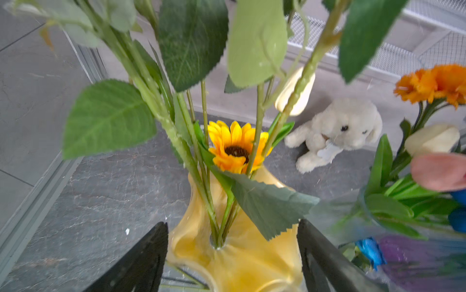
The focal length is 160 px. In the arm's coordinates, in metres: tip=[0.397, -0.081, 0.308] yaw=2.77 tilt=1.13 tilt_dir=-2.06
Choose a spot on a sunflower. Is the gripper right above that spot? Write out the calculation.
Sunflower: pixel (234, 149)
Going straight down, the gripper lands at: (197, 260)
Gap right in the picture ≈ 0.011 m
Gap up in the picture ≈ 0.077 m
Picture right, in the arm's axes = (cos(yaw), sin(yaw)) = (cos(2.77), sin(2.77)) = (-0.932, 0.363)
Picture up, in the arm's axes = (-sin(yaw), cos(yaw)) = (-0.363, -0.932)
Move = gap right × picture right + gap up × picture up = 0.011 × (-0.932, 0.363) + 0.077 × (-0.363, -0.932) = (-0.038, -0.068) m
Target = tip + move = (0.397, -0.081) + (-0.038, -0.068) = (0.359, -0.149) m
Distance to move = √((-0.038)² + (-0.068)²) = 0.078 m
Lined up (within 0.02 m)? 0.078 ≥ 0.02, so no
